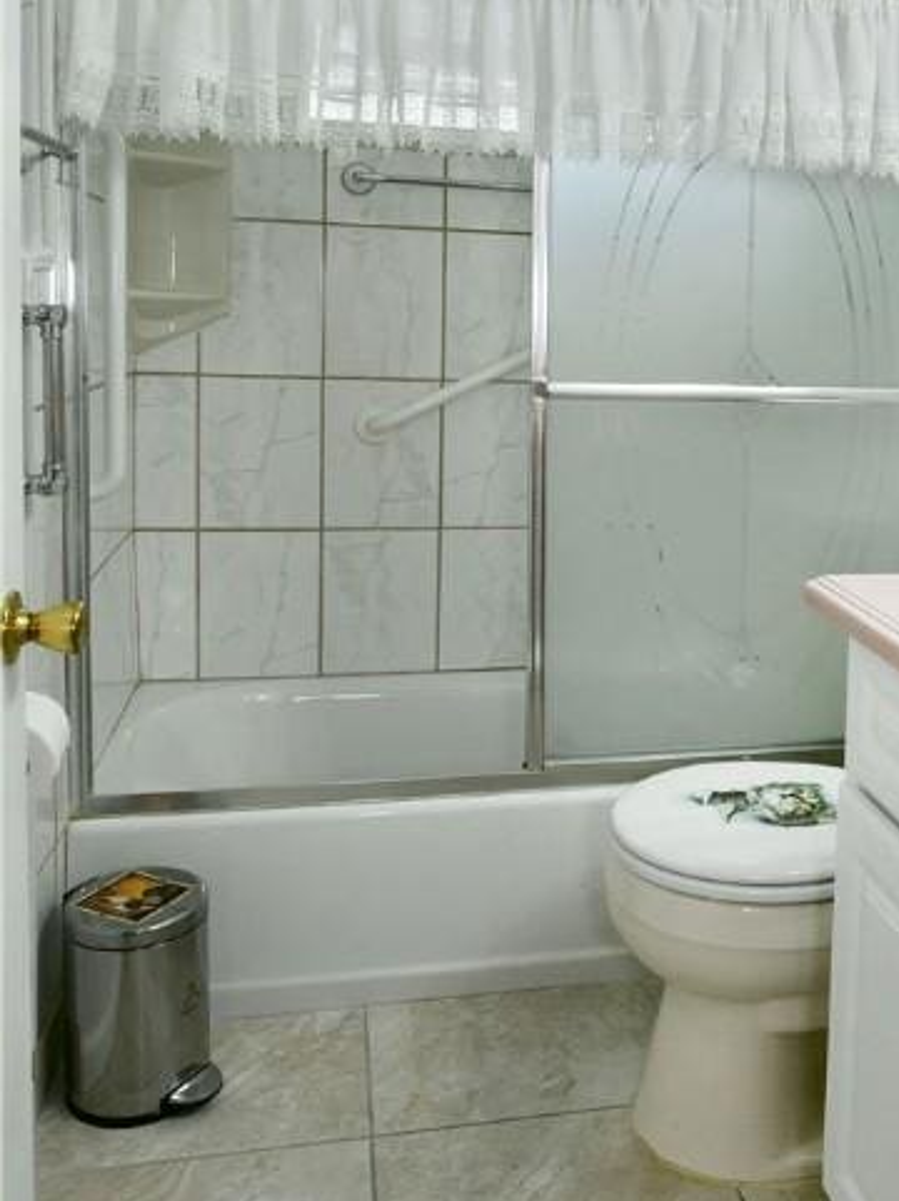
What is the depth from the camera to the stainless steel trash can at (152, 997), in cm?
198.8
